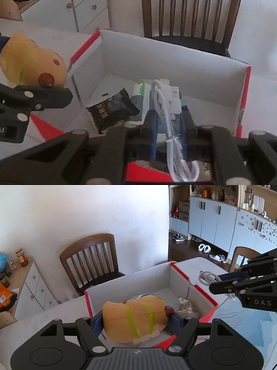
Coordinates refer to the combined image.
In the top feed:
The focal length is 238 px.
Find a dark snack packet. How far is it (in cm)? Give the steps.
Location: (112, 107)
Edges: (93, 121), (130, 101)
Span in pixels = √((130 − 93)² + (121 − 101)²) = 42 px
Physical span ≈ 6.4 cm
Distance = focal length × physical span ÷ span in pixels = 238 × 6.4 ÷ 42 = 36.3 cm
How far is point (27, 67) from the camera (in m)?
0.167
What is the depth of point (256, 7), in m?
1.064
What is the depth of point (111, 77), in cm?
48.5
